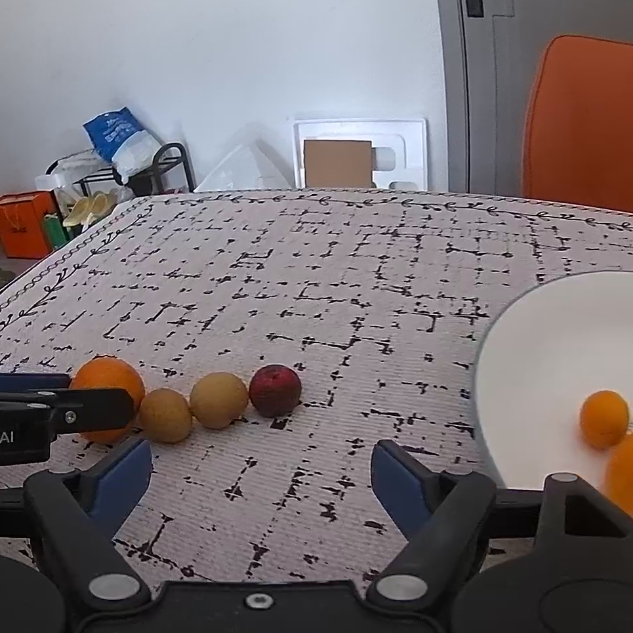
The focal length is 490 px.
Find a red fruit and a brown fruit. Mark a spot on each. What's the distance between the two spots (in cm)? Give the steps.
Red fruit: at (276, 388), depth ≈ 22.9 cm
Brown fruit: at (218, 397), depth ≈ 22.8 cm
Difference in the image plane ≈ 2.8 cm
Depth difference = 22.9 − 22.8 = 0.1 cm
Total distance = √(difference in the image plane² + depth difference²) = √(2.8² + 0.1²) = 2.8 cm
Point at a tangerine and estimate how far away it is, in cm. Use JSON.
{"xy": [105, 370], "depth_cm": 22.9}
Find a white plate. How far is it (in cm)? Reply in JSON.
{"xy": [626, 332], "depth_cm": 20.7}
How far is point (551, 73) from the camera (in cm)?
49.2
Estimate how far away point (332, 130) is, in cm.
158.8
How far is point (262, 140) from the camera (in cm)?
173.8
